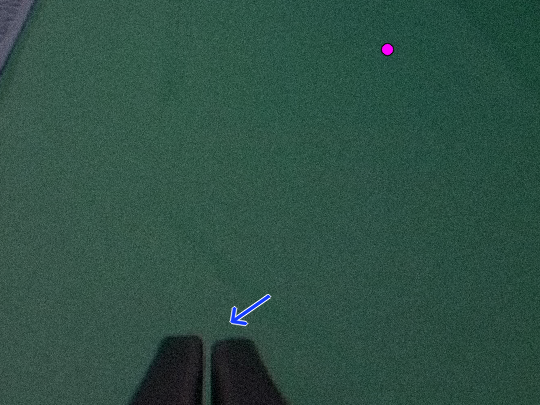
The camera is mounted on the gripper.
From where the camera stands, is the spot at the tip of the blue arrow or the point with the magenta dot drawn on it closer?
the spot at the tip of the blue arrow
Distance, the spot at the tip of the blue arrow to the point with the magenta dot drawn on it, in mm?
approx. 233 millimetres
